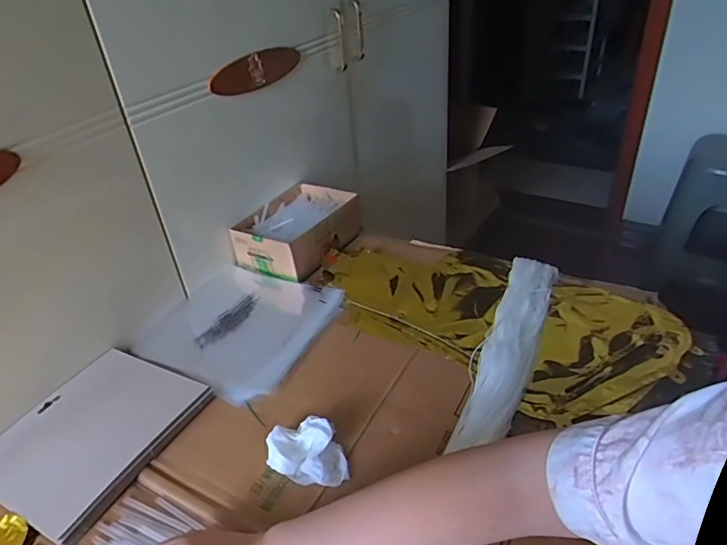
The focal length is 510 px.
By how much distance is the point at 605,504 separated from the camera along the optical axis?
31.4 centimetres

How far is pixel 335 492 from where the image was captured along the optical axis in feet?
1.555

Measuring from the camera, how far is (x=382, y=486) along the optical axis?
1.316 ft

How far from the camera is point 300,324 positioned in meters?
0.707

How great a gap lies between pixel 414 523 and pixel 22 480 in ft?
1.296

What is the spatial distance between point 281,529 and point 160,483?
17.0 cm

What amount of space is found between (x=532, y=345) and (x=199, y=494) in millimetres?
405

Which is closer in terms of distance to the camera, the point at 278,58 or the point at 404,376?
the point at 404,376

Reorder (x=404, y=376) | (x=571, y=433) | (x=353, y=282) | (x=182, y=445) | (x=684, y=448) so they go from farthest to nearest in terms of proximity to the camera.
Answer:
(x=353, y=282) → (x=404, y=376) → (x=182, y=445) → (x=571, y=433) → (x=684, y=448)

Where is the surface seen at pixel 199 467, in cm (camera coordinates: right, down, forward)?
(-16.6, 19.8, 51.4)

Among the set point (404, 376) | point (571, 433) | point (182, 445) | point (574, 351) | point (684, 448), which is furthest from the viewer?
point (574, 351)

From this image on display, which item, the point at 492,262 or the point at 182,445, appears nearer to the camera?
the point at 182,445

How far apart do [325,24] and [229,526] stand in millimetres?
827

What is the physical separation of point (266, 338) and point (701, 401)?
19.63 inches

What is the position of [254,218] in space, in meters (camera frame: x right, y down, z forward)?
(-0.179, -0.089, 0.835)

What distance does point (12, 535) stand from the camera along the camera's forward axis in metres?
0.464

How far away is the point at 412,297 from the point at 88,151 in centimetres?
54.1

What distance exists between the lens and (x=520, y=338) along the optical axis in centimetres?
61.4

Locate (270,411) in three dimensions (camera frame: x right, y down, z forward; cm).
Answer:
(-10.4, 15.5, 56.9)

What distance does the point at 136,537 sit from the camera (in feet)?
1.494

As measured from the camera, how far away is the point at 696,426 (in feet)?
0.964

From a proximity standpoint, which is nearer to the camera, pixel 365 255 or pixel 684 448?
pixel 684 448

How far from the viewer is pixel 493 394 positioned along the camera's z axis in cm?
55.0
